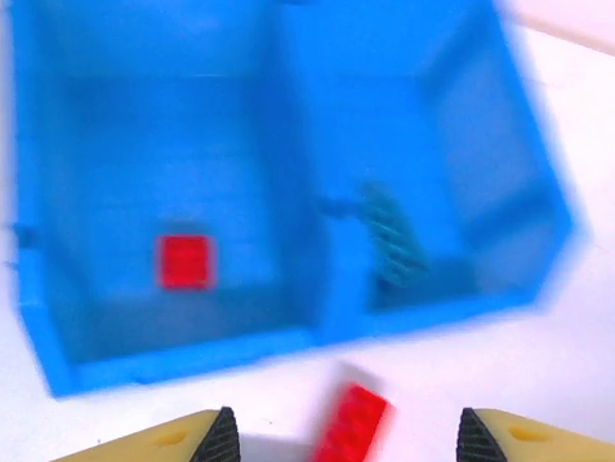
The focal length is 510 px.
Input: What's the camera depth reading for the blue bin at (315, 111), in centimeters?
Output: approximately 28.1 cm
Input: Could you work out how far sideways the hand has to go to line up with the blue bin at (315, 111), in centimeters?
Output: left by 1.7 cm
